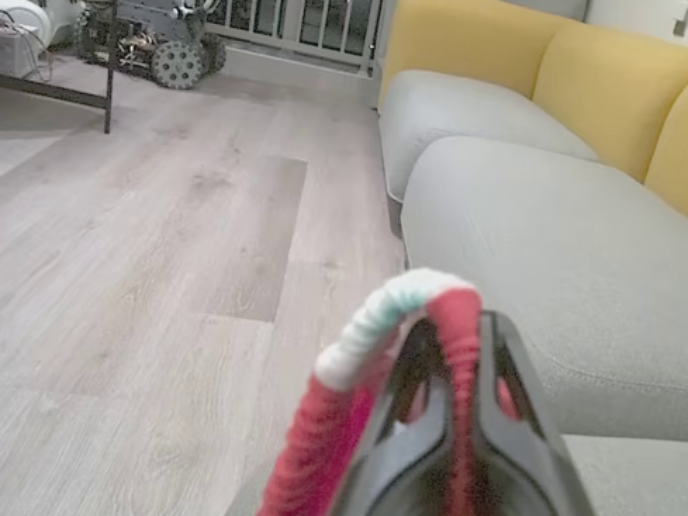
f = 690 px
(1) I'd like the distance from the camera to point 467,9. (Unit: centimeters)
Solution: approx. 291.3 cm
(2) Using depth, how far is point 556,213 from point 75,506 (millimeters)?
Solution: approx. 825 mm
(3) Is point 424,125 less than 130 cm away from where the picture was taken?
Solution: no
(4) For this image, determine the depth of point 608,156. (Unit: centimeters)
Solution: approx. 199.3 cm
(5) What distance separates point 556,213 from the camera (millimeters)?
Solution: approx. 1183 mm
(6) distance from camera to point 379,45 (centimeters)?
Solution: approx. 400.1 cm
